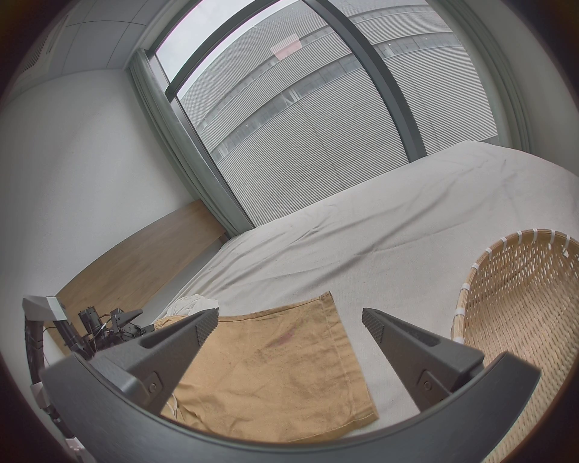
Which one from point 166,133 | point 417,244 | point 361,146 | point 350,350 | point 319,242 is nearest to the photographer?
point 350,350

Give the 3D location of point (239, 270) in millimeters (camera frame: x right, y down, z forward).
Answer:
(-214, 168, 653)

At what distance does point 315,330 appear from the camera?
0.801ft

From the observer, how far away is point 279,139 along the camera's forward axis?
39.44 inches

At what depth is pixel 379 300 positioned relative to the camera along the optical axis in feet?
0.739

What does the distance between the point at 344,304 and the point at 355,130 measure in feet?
3.362

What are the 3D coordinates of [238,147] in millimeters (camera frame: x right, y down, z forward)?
(-394, -661, 1108)

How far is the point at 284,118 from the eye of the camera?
92.1 centimetres

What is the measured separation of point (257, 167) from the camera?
1.139 metres

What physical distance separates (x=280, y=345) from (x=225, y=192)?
120.8cm

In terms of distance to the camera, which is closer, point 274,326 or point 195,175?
point 274,326

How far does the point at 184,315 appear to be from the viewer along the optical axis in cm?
45.7

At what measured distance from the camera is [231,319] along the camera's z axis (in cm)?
38.6

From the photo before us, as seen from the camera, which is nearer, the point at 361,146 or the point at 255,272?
the point at 255,272

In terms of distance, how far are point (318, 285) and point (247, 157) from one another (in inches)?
44.19

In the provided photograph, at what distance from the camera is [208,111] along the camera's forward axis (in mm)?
1024

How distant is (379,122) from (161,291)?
69.14 inches

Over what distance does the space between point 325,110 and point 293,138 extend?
0.281 m

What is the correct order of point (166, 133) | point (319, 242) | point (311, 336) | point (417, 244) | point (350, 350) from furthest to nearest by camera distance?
point (166, 133) > point (319, 242) > point (417, 244) > point (311, 336) > point (350, 350)

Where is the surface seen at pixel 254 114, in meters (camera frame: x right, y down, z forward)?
(-0.252, -0.853, 0.957)

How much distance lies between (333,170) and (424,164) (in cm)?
56.1

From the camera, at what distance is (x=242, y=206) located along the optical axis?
52.41 inches

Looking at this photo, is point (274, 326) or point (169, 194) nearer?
point (274, 326)
